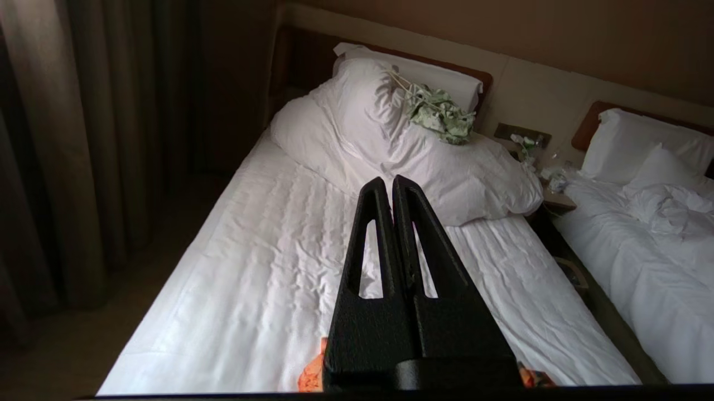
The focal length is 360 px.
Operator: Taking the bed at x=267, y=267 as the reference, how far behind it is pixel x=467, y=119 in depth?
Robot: About 0.37 m further away.
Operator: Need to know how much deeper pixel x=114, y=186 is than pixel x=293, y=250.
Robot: Roughly 0.26 m farther from the camera.
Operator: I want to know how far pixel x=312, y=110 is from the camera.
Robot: About 1.44 m.
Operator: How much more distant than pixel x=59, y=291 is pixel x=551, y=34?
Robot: About 0.63 m.
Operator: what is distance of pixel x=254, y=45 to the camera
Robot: That's 1.89 m.
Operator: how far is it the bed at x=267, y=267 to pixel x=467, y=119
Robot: 0.87 m or so.
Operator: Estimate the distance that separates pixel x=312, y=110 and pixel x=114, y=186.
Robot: That's roughly 0.77 m.
